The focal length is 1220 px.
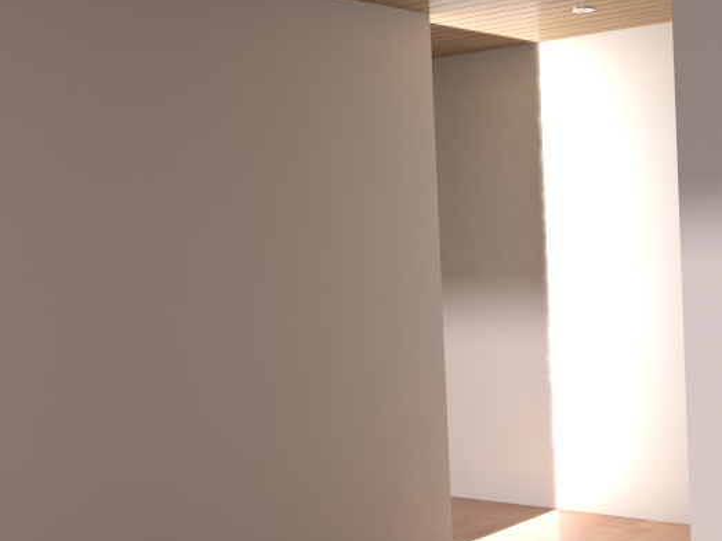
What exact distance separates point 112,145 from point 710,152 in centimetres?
227

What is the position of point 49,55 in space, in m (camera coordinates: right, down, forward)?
(-1.08, -0.75, 4.34)

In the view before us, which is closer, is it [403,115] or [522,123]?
[403,115]

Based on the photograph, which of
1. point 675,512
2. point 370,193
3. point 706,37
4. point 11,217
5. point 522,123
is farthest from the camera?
point 522,123

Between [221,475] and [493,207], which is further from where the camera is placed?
[493,207]

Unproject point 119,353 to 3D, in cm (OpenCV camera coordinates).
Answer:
(-88, 31, 455)

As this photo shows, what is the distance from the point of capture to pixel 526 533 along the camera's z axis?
652 centimetres

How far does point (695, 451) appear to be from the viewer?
3293mm

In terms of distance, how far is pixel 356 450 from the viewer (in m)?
5.52

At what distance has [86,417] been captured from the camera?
174 inches

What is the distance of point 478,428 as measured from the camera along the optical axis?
7.40 m

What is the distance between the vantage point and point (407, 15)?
585 cm

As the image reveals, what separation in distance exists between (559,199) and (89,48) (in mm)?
3276

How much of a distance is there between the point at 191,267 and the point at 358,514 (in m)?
1.47

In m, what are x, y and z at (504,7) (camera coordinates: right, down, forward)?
(0.69, -1.27, 5.87)

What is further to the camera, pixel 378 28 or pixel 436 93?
pixel 436 93

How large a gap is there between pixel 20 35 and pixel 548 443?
13.2ft

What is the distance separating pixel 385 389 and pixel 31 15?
235 centimetres

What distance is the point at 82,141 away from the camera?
4.44 meters

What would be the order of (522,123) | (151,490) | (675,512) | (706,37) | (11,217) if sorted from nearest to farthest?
1. (706,37)
2. (11,217)
3. (151,490)
4. (675,512)
5. (522,123)

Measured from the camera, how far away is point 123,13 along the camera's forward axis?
4.59 meters

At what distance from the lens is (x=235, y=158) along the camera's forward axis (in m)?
5.00

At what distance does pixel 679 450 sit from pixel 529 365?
41.2 inches
